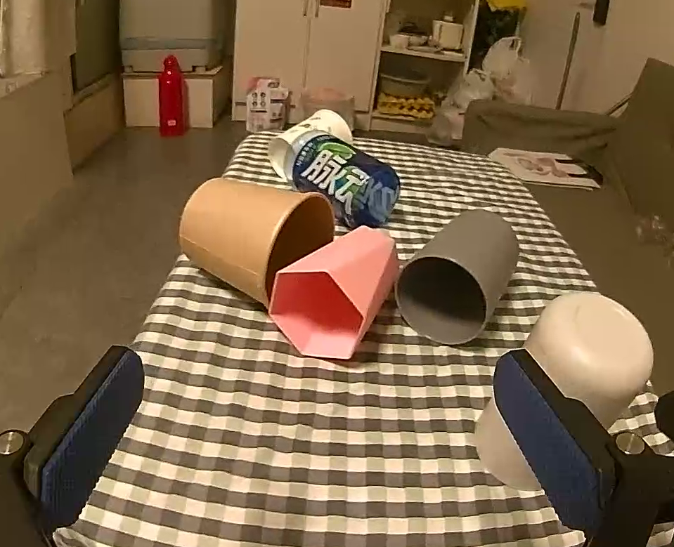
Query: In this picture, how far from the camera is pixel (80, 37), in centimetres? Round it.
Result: 136 cm
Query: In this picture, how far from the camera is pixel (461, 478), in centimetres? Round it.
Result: 22 cm
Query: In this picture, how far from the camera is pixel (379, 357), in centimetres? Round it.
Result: 29 cm
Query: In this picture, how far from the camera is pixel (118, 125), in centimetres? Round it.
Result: 187 cm
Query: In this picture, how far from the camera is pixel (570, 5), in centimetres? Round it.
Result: 149 cm
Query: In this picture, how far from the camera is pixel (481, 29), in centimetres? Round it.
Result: 193 cm
